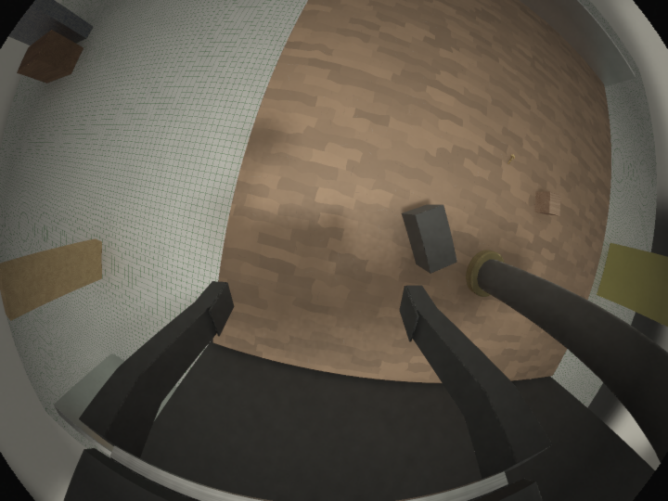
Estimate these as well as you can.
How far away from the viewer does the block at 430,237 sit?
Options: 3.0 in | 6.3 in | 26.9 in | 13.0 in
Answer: 13.0 in
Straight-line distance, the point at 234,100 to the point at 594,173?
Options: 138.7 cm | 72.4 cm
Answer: 138.7 cm
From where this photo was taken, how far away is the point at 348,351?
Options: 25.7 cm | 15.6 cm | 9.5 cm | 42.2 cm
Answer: 42.2 cm
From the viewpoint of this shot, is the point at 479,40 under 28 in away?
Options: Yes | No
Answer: Yes
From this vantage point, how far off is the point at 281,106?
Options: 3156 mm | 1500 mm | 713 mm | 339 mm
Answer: 339 mm
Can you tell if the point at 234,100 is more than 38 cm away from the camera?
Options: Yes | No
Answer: Yes
